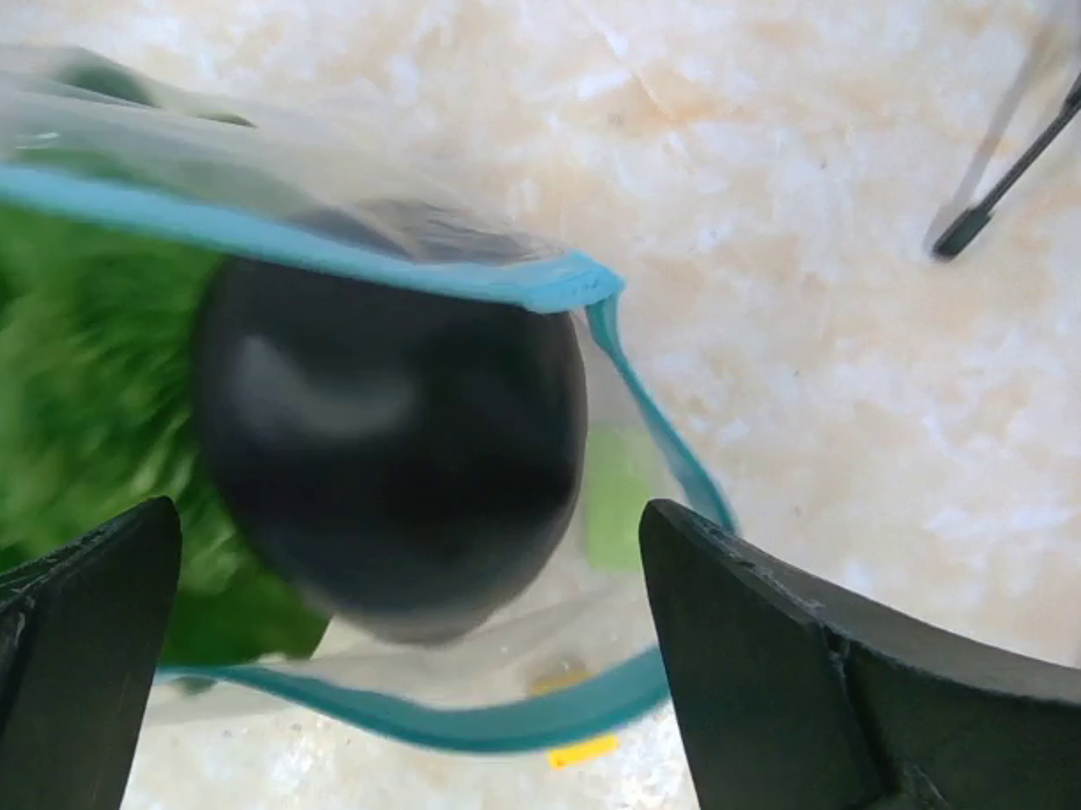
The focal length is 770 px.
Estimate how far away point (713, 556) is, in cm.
11.2
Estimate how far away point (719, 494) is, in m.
0.299
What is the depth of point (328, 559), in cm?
14.5
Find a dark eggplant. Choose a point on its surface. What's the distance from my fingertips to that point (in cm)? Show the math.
Where the fingertips would meet: at (410, 514), depth ≈ 14.9 cm
Dark eggplant: at (390, 402), depth ≈ 13.7 cm
Ahead = object depth - fingertip depth = 13.7 - 14.9 = -1.2 cm
Right of the fingertips ≈ -0.3 cm
Down from the fingertips ≈ -2.2 cm
Total distance = √(ahead² + right² + down²) = √((-1.2)² + (-0.3)² + (-2.2)²) = 2.5 cm
